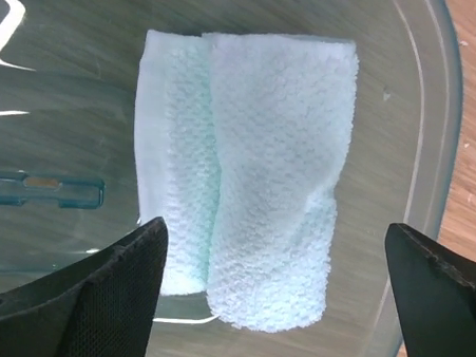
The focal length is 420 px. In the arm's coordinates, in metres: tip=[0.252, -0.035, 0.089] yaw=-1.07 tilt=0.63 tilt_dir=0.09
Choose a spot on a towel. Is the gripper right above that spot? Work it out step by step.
Towel: at (175, 151)
Going straight down, the gripper lands at: (265, 207)
Gap right in the picture ≈ -0.034 m
Gap up in the picture ≈ 0.021 m
Picture right, in the arm's axes = (cos(yaw), sin(yaw)) = (cos(-1.07), sin(-1.07)) = (0.480, -0.877)
Picture up, in the arm's axes = (-sin(yaw), cos(yaw)) = (0.877, 0.480)
Move = gap right * picture right + gap up * picture up = -0.034 * (0.480, -0.877) + 0.021 * (0.877, 0.480) = (0.002, 0.040) m
New position = tip + move = (0.252, -0.035) + (0.002, 0.040) = (0.254, 0.005) m
Length of the move = sqrt(0.002^2 + 0.040^2) = 0.040 m
Lined up (within 0.02 m)? 0.040 >= 0.02, so no
